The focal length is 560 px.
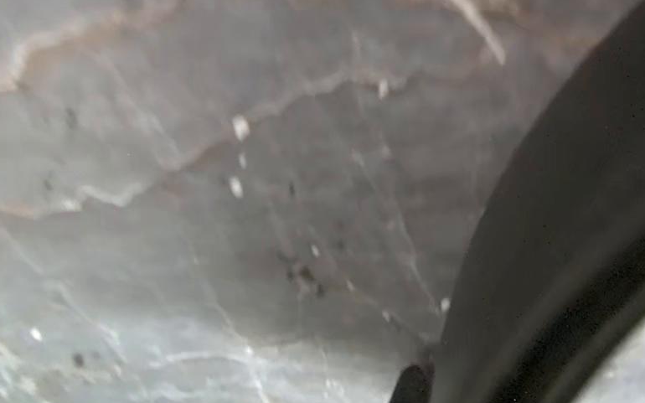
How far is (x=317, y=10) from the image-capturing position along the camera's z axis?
72mm

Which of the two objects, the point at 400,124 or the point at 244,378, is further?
the point at 244,378

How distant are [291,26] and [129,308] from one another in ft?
0.190

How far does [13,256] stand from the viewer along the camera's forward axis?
111 mm

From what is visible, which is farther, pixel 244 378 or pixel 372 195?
pixel 244 378

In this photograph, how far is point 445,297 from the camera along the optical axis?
0.090 m

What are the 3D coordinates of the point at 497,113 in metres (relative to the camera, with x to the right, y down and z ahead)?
(0.023, -0.011, 0.072)

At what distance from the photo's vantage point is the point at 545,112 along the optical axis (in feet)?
0.227

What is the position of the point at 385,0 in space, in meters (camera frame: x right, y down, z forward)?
(0.008, -0.024, 0.069)

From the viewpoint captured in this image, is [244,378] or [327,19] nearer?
[327,19]

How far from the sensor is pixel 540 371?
0.065m

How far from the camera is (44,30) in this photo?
86mm

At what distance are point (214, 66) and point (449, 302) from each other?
0.047 metres

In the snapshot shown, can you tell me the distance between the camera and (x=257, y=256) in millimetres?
96

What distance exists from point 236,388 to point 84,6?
6.6 centimetres

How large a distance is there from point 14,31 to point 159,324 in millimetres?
49

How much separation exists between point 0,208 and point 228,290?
3.8 cm

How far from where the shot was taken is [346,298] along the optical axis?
0.315 ft

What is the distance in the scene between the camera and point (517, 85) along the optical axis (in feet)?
0.227

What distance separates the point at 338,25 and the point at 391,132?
16 millimetres

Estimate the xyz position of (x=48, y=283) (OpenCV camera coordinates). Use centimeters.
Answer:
(-4.3, 1.1, 11.2)
